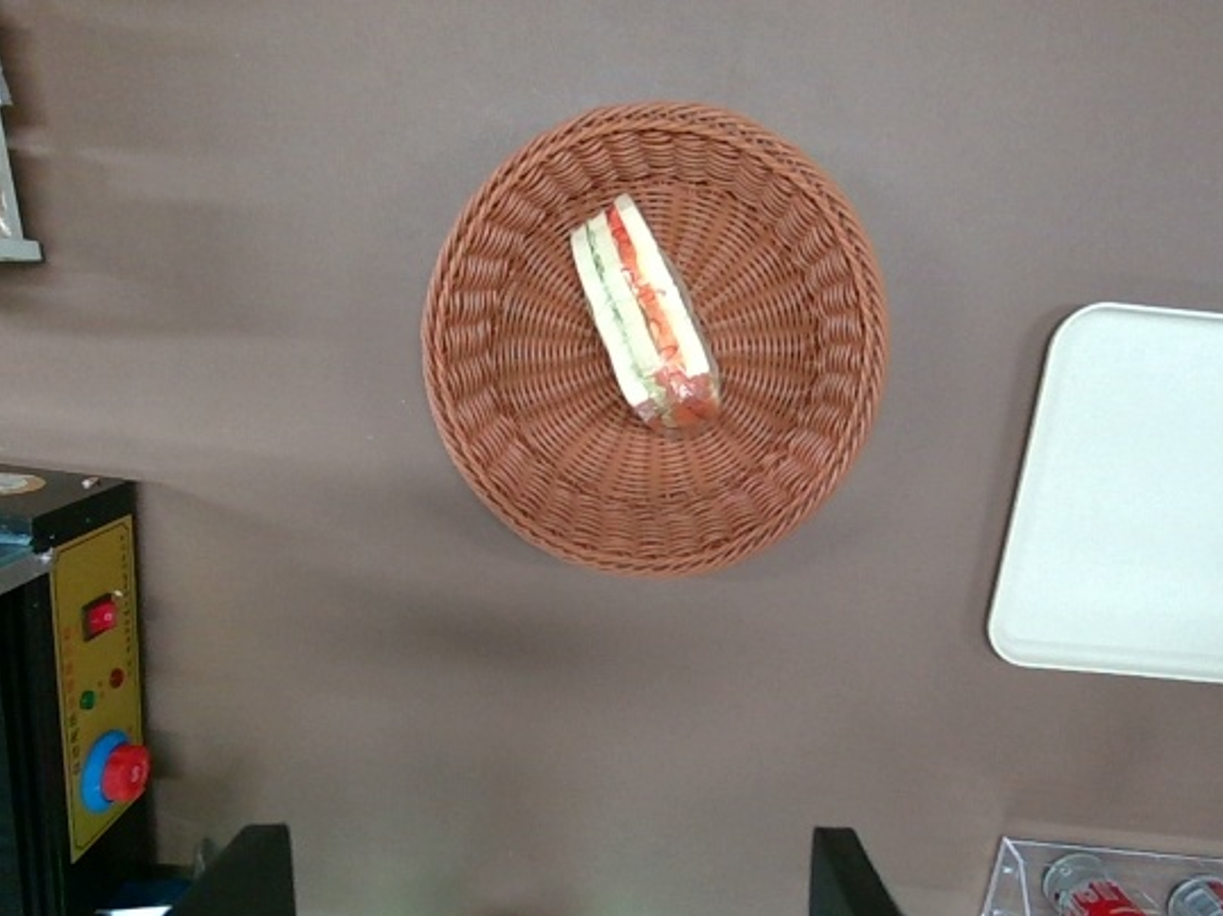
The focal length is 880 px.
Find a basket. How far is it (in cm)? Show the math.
Pixel: (767, 244)
Opposite edges: (654, 103), (654, 573)
Size in pixels = 573 − 103 = 470 px
Physical size ≈ 28.9 cm
Depth = focal length × physical size ÷ size in pixels = 880 × 28.9 ÷ 470 = 54.1 cm
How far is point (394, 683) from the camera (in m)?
0.686
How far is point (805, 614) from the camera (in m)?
0.663
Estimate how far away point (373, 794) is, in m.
0.716
